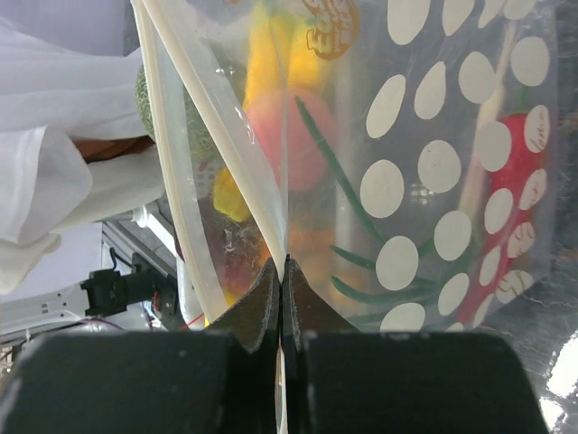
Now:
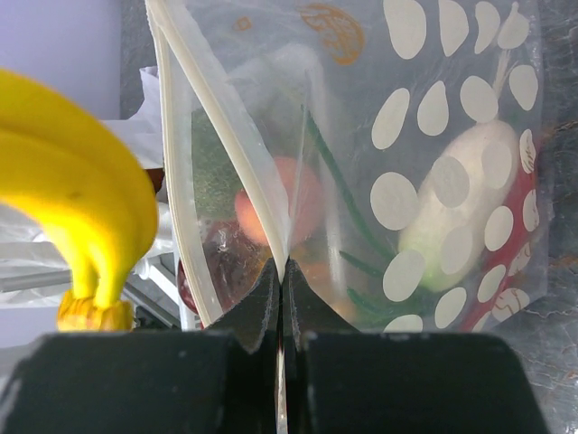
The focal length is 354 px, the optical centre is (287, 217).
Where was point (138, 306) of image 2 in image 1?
[135, 253]
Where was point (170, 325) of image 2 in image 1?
[166, 275]
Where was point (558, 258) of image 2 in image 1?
[572, 249]
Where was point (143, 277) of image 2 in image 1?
[141, 224]
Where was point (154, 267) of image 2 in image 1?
[153, 215]
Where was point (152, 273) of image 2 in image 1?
[150, 222]
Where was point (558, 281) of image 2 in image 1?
[568, 273]
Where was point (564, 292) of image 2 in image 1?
[571, 284]
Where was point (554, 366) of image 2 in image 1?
[548, 354]
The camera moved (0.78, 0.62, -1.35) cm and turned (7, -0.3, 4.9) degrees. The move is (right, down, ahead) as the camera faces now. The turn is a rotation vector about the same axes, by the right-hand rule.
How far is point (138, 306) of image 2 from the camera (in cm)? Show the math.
In image 1: (135, 253)
Lens distortion: small
With the camera's turn undone = (135, 253) rotated by (-7, 0.3, -4.9) degrees = (139, 310)
Parallax in y = 310 − 306 = 4 px, too small to triangulate
Depth by eye ≈ 79.4 cm
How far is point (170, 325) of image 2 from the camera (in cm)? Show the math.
In image 1: (166, 275)
Lens distortion: small
With the camera's turn undone = (166, 275) rotated by (-7, 0.3, -4.9) degrees = (172, 331)
Parallax in y = 331 − 325 = 6 px, too small to triangulate
Depth by eye ≈ 70.7 cm
